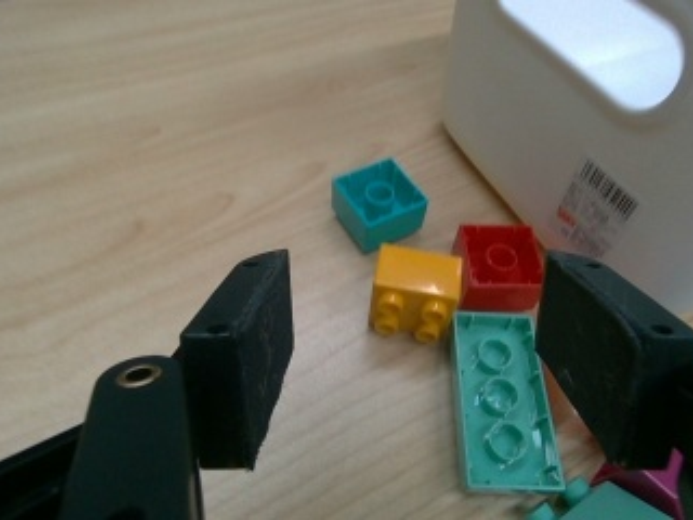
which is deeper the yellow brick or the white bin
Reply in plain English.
Of the yellow brick and the white bin, the one sitting further away is the yellow brick.
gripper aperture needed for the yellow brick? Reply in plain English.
To grasp the yellow brick, the gripper must open about 3.0 centimeters.
